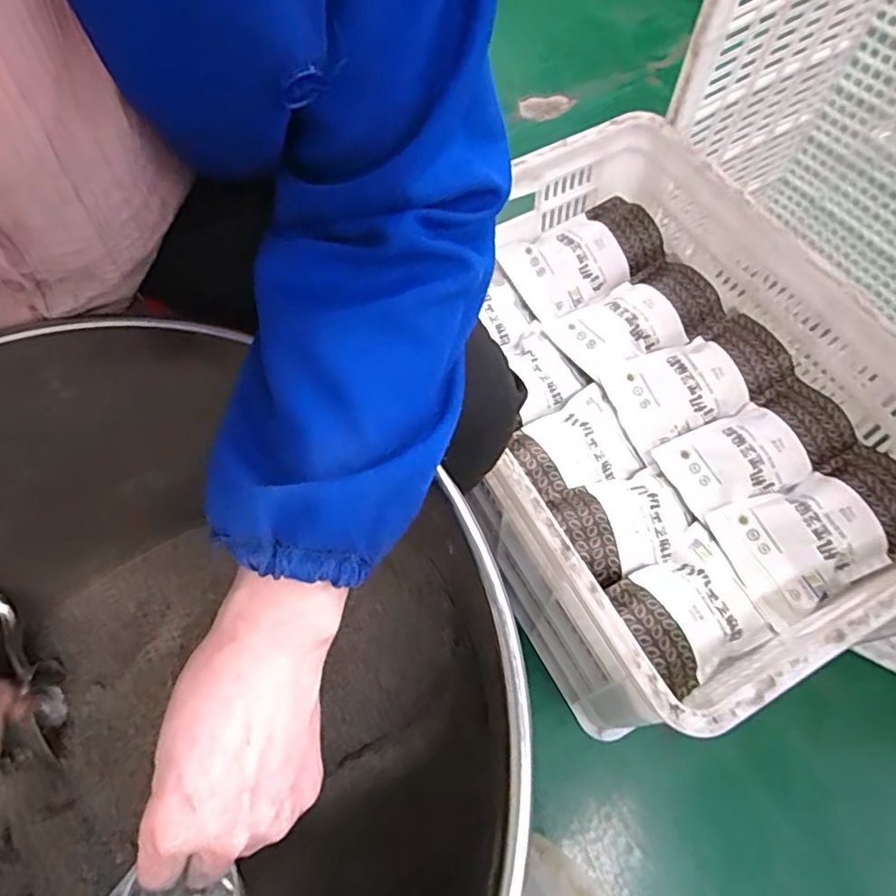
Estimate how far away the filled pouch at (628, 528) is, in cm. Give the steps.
Opposite edges: (574, 549), (674, 491)
Real size ≈ 12.4 cm
Apparent size = sqrt((674 - 574)^2 + (549 - 491)^2) = 116 px
Focal length ≈ 610 px
Distance from the camera = focal length * real size / apparent size = 610 * 12.4 / 116 = 65.2 cm
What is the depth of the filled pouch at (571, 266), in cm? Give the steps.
Opposite edges: (516, 290), (656, 225)
Real size ≈ 21.2 cm
Apparent size = sqrt((656 - 516)^2 + (290 - 225)^2) = 154 px
Distance from the camera = focal length * real size / apparent size = 610 * 21.2 / 154 = 84.0 cm
